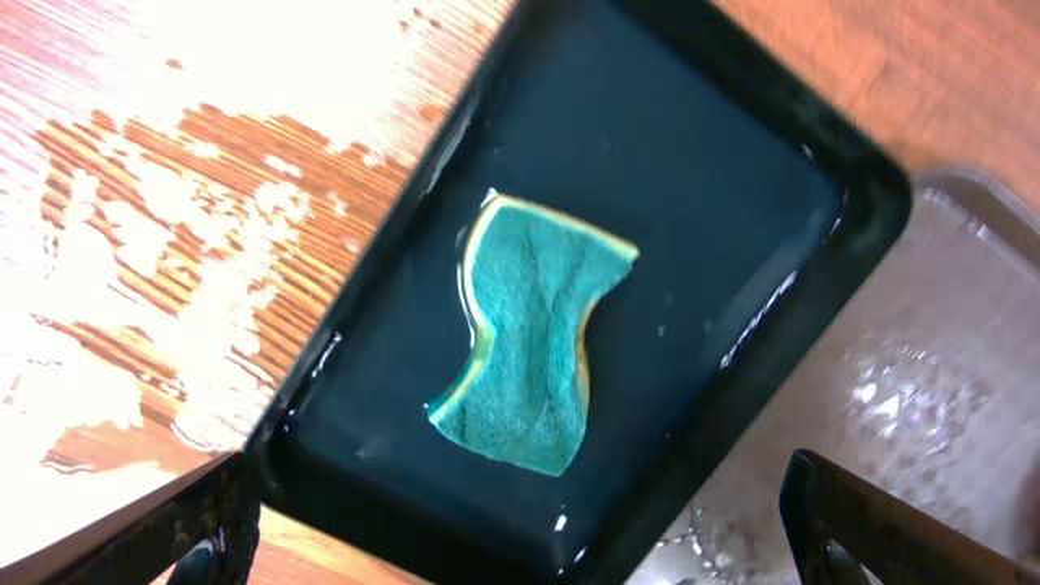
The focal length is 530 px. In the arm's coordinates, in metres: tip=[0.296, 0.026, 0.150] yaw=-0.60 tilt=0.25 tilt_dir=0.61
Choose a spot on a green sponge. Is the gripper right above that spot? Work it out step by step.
Green sponge: at (543, 262)
Going straight down, the gripper lands at: (490, 306)
Error right in the picture ≈ 0.022 m
Error up in the picture ≈ 0.019 m
Picture right, in the arm's axes = (cos(yaw), sin(yaw)) = (cos(-0.60), sin(-0.60)) = (0.825, -0.565)
Picture up, in the arm's axes = (-sin(yaw), cos(yaw)) = (0.565, 0.825)
Move = error right × picture right + error up × picture up = 0.022 × (0.825, -0.565) + 0.019 × (0.565, 0.825) = (0.029, 0.003) m
New position = tip + move = (0.296, 0.026) + (0.029, 0.003) = (0.325, 0.029) m
Distance to move = √(0.029² + 0.003²) = 0.029 m
Lined up (within 0.02 m)? 0.029 ≥ 0.02, so no
